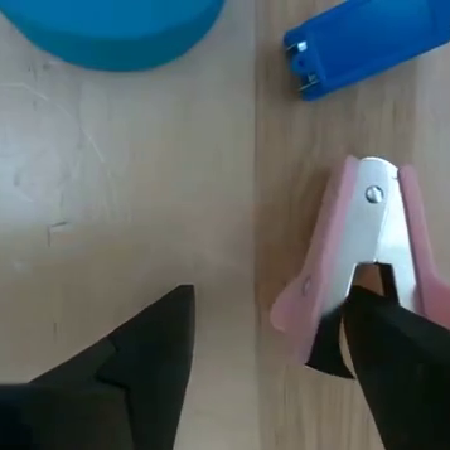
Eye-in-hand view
**Question:** Suppose the pink stapler remover at (371,232) stays put and the blue tape roll at (115,35) gets nudged toward it. Seen from the camera, does the blue tape roll at (115,35) slide left or right? Answer in JSON.
**Answer:** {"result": "right"}

**Question:** Which vertical edge of the picture, right or left, is nearest to the pink stapler remover at (371,232)? Answer in JSON.
**Answer:** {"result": "right"}

**Question:** If the camera turned away from the blue tape roll at (115,35) by mistake, from which edge of the view would the blue tape roll at (115,35) leave, right or left? Answer in JSON.
**Answer:** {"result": "left"}

**Question:** In standard image coordinates, where y grows downward, which of the small blue stapler at (371,33) or the pink stapler remover at (371,232) has the larger y value? Answer in JSON.
**Answer:** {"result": "the pink stapler remover"}

